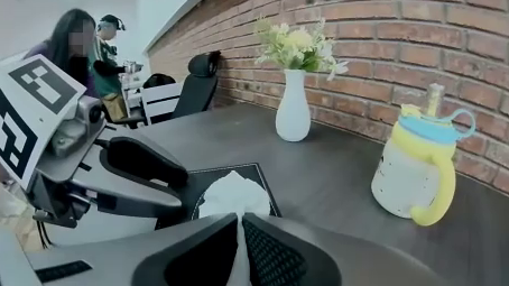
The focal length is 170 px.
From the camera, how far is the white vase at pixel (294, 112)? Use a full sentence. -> From the lens, the white vase at pixel (294, 112) is about 46 cm away.
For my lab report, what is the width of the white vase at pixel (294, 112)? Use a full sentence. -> The white vase at pixel (294, 112) has a width of 8 cm.
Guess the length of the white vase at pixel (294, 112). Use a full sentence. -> Measured along its longest side, the white vase at pixel (294, 112) is about 20 cm.
